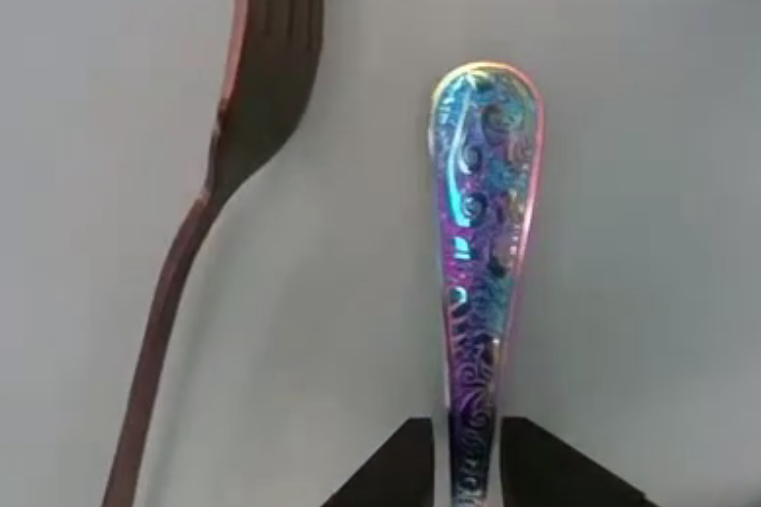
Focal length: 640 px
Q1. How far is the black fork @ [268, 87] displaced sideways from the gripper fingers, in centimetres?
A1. 2.9 cm to the left

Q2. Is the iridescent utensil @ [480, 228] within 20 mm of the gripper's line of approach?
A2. No

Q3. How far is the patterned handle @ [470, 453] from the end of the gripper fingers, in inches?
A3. ~0.1 in

